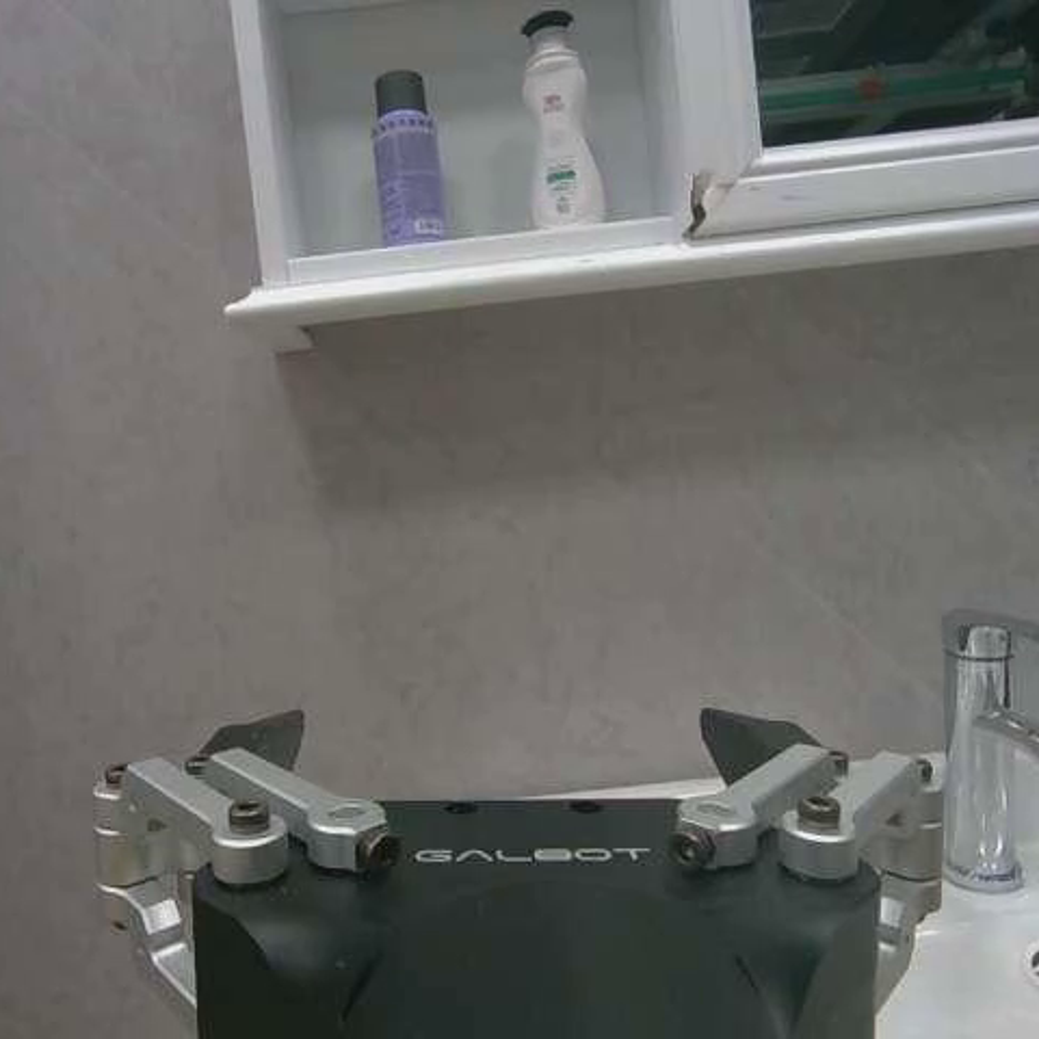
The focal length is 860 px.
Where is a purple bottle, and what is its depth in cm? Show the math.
Position in the image: (405, 130)
Opposite edges: (398, 72), (415, 240)
Span in pixels = sqrt((415 - 398)**2 + (240 - 72)**2) = 169 px
Real span ~ 11.4 cm
Depth = focal length * real span / span in pixels = 860 * 11.4 / 169 = 58.0 cm
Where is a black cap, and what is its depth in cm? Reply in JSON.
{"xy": [397, 87], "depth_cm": 56.3}
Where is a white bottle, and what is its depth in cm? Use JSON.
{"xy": [570, 193], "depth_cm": 56.1}
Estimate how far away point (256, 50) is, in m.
0.544
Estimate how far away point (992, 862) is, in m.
0.589
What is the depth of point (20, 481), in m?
0.665
